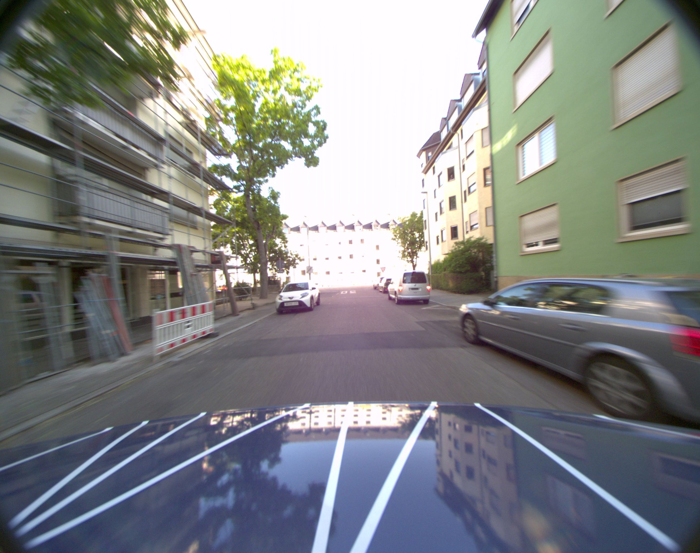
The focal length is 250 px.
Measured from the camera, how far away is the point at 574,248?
25.4 feet

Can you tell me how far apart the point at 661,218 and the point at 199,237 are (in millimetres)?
16854

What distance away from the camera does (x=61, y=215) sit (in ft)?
21.1

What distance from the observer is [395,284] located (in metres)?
13.4

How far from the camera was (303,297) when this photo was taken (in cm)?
1178

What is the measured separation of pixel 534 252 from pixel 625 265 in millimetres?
3425

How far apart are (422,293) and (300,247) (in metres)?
41.8

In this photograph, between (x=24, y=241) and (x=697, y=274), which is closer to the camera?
(x=697, y=274)

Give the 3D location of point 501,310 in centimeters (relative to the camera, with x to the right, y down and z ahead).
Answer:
(276, 57, 451)

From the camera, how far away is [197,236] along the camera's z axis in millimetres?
12771

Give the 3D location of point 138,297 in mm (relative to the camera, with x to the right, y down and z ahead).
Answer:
(-7861, 669, 9075)

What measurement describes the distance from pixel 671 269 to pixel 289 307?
11.6 meters

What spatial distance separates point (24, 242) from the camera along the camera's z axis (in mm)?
6008

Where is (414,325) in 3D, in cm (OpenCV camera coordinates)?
(205, 150, 798)

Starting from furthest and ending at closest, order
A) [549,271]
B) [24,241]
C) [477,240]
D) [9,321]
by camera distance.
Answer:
1. [477,240]
2. [549,271]
3. [24,241]
4. [9,321]

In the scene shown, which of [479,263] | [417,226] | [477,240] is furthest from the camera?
[417,226]

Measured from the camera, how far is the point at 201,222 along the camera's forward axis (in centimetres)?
1331

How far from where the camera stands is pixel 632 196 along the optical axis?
20.2ft

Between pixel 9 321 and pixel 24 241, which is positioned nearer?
pixel 9 321

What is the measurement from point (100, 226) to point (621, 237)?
14.3 metres

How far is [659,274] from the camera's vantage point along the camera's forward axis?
5.63m

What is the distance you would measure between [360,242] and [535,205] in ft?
146

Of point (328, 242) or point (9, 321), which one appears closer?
point (9, 321)
